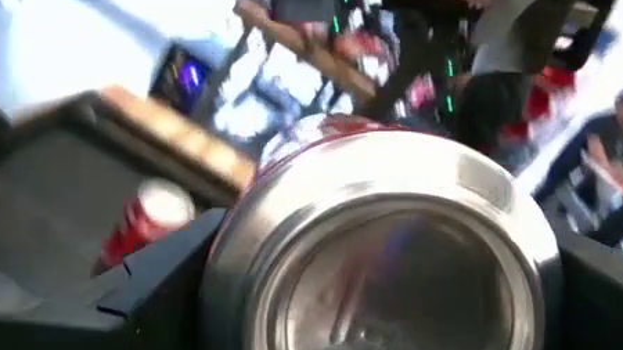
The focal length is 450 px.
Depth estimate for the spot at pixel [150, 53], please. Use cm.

Approximately 315 centimetres.

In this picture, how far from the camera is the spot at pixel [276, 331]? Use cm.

Approximately 8 centimetres.

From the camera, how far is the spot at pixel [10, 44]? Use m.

Approximately 2.28 metres.

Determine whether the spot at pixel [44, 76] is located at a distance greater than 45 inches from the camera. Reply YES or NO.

YES.

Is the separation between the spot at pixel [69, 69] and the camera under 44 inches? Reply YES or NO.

NO.

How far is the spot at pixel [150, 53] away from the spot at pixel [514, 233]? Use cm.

Approximately 341 centimetres.

